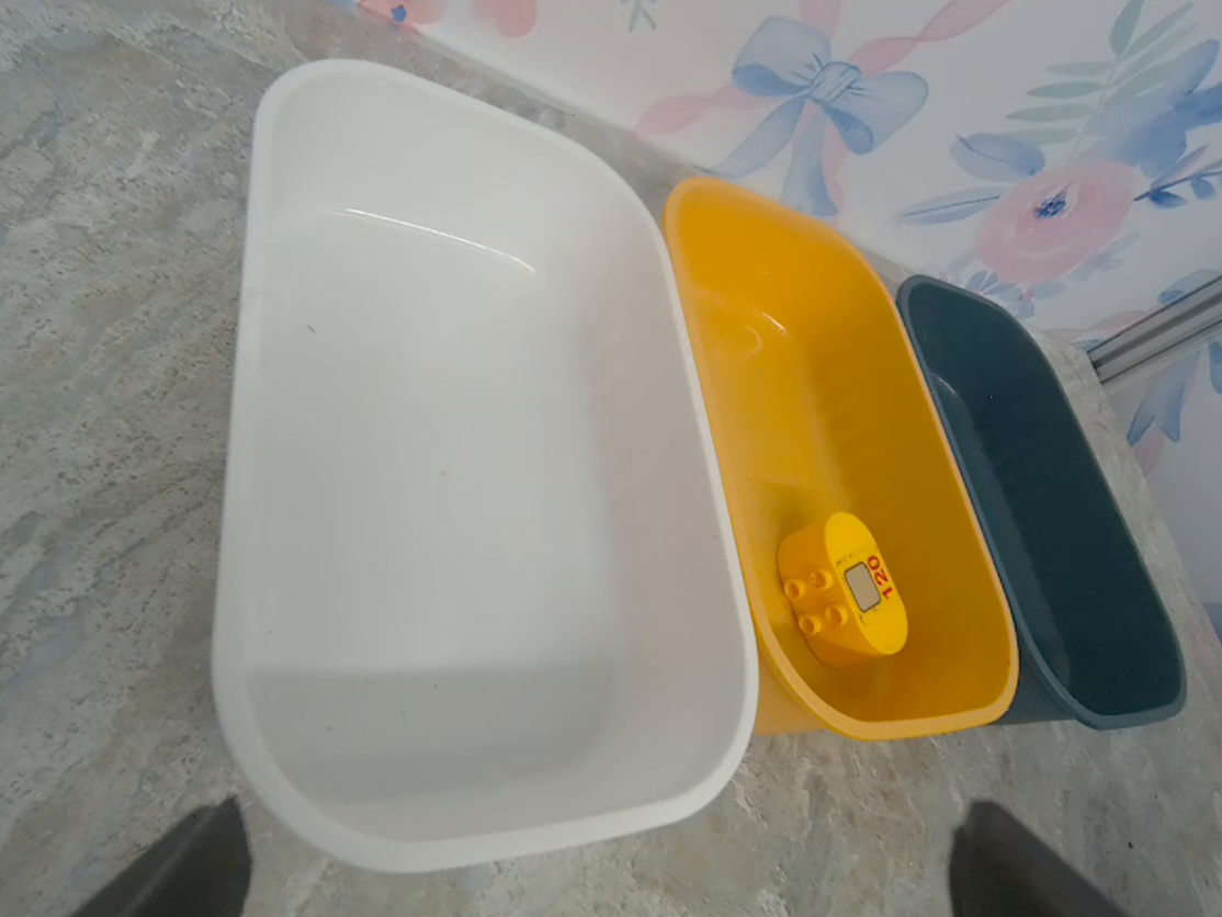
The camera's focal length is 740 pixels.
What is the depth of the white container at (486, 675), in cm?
24.3
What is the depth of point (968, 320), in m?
0.49
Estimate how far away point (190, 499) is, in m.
0.23
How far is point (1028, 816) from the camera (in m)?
0.39
